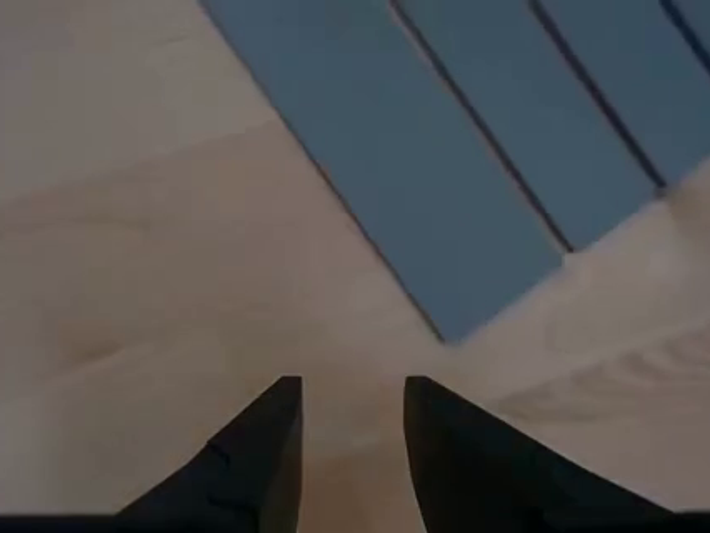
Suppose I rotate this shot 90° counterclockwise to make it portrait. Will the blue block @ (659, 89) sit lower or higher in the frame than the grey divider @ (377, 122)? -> Higher.
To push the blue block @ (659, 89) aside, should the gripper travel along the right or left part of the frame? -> Right.
